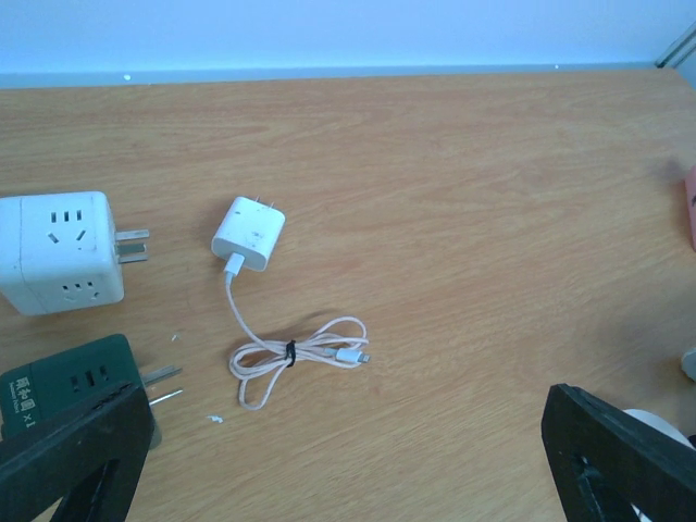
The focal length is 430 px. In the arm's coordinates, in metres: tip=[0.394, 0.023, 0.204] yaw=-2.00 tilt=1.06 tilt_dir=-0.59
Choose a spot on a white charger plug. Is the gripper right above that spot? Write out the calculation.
White charger plug: at (247, 234)
Going straight down, the gripper lands at: (258, 487)
Offset right in the picture: about -0.031 m
Offset up in the picture: about 0.159 m
Picture right, in the arm's axes = (cos(yaw), sin(yaw)) = (cos(-2.00), sin(-2.00)) = (-0.416, -0.909)
Picture up, in the arm's axes = (-sin(yaw), cos(yaw)) = (0.909, -0.416)
Move = offset right * picture right + offset up * picture up = -0.031 * (-0.416, -0.909) + 0.159 * (0.909, -0.416) = (0.157, -0.038) m
Target = tip + move = (0.394, 0.023) + (0.157, -0.038) = (0.551, -0.015) m
Length of the move = sqrt(0.157^2 + (-0.038)^2) = 0.162 m
Lined up (within 0.02 m)? 0.162 >= 0.02, so no
